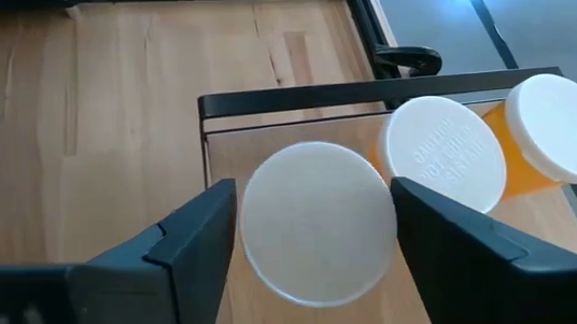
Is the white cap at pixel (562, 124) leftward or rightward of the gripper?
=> For the white cap at pixel (562, 124), it's right.
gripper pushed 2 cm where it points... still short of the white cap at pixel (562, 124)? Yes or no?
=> Yes
